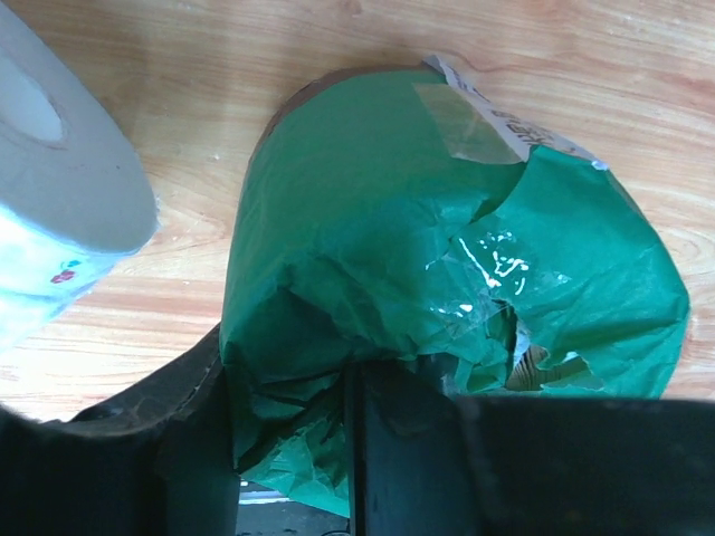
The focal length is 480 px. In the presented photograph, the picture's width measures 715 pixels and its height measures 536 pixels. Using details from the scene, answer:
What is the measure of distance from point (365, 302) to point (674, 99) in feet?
0.71

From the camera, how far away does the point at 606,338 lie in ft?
0.37

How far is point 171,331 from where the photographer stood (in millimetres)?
225

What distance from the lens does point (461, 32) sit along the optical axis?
0.19 meters

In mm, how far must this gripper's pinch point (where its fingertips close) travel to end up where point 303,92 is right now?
91

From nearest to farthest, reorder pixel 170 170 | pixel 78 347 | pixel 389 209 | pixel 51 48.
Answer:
pixel 389 209
pixel 51 48
pixel 170 170
pixel 78 347

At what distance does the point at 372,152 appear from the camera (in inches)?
4.44

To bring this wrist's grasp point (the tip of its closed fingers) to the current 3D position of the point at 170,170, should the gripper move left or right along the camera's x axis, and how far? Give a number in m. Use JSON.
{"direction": "left", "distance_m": 0.057}

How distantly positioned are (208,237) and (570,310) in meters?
0.15

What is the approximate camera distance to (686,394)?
355 mm

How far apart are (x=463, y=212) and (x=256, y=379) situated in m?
0.06

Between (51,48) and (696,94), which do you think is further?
(696,94)

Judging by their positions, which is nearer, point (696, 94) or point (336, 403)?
point (336, 403)

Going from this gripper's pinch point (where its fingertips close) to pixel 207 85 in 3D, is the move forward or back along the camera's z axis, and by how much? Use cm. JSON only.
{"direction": "forward", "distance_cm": 2.9}

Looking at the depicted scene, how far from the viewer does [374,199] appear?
0.316 feet

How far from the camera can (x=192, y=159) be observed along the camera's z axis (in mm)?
188

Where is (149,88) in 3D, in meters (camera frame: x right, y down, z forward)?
(-0.078, -0.067, 0.172)

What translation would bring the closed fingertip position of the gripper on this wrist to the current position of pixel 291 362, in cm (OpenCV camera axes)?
(0.4, 0.3, -4.6)

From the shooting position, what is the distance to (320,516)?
32.2cm

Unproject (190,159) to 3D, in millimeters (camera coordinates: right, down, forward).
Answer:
(-68, -44, 188)

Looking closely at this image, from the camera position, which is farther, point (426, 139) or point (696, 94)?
point (696, 94)

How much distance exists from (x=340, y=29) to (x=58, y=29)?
100 mm

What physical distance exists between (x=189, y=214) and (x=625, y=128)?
8.06 inches

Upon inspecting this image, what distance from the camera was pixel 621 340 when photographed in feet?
0.37

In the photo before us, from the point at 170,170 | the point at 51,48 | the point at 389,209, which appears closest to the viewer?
the point at 389,209

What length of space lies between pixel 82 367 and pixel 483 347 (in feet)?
0.66

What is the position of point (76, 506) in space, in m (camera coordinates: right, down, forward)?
(-0.030, 0.025, 0.048)
